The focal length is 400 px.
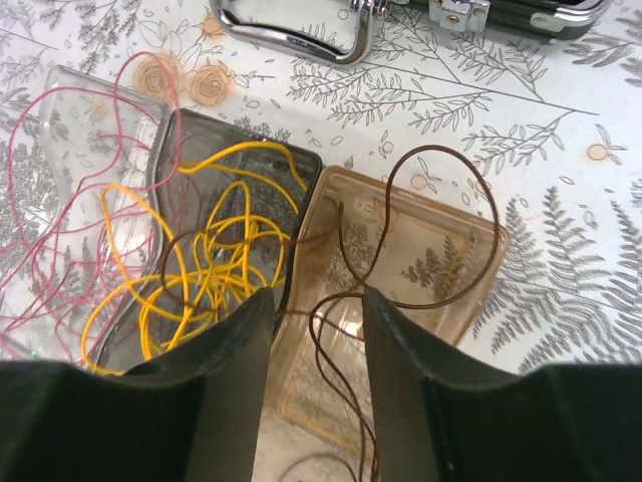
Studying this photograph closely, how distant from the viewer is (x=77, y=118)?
0.284 m

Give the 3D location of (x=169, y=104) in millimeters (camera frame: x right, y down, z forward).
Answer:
(-74, -68, 190)

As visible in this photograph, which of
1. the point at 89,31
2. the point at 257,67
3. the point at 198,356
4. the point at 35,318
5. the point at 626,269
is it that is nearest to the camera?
the point at 198,356

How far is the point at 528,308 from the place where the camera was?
0.681ft

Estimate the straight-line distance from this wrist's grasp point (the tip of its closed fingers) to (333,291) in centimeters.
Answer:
8.7

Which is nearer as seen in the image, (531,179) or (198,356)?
(198,356)

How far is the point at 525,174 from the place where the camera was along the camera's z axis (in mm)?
205

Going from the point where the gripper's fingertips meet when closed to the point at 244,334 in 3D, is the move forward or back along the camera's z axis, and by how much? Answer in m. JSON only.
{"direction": "back", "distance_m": 0.054}

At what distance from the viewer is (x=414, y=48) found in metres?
0.217

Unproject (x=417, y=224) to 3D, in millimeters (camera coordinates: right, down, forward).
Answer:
(54, -12, 220)

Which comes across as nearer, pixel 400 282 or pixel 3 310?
pixel 400 282

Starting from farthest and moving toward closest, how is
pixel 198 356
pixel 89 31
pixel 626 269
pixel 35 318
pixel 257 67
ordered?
1. pixel 35 318
2. pixel 89 31
3. pixel 257 67
4. pixel 626 269
5. pixel 198 356

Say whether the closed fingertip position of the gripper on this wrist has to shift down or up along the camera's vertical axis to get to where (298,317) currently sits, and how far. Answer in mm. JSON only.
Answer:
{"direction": "down", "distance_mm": 24}

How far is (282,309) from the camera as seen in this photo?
199 mm

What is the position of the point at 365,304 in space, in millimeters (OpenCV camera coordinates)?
(15, 20, 132)

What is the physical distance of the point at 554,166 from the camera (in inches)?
7.91

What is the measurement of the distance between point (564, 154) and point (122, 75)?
0.281 meters

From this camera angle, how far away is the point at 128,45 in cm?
26.9

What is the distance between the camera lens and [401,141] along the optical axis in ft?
0.727

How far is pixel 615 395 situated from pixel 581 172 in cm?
20.3

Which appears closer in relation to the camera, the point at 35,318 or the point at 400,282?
the point at 400,282

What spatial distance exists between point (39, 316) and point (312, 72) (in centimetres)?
27.5

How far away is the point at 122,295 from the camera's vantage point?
21.4 cm

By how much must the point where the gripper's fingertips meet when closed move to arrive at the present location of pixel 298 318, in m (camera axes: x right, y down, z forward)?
(-0.012, 0.025, 0.087)

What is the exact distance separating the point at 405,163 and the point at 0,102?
0.316 meters

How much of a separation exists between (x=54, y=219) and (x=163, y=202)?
15.5 centimetres

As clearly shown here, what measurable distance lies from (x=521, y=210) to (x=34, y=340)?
14.10 inches
